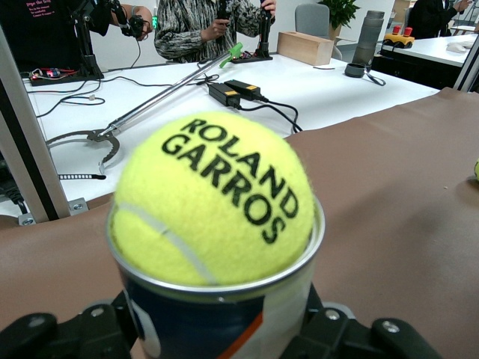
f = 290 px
- left or right of the jaws: the can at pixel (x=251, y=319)
- Right
- In the hand cam, gripper up or down to aim squarely at the yellow-green ball at pixel (x=213, y=209)?
- Up
- Depth to the yellow-green ball at pixel (x=213, y=209), please.
- 3 inches
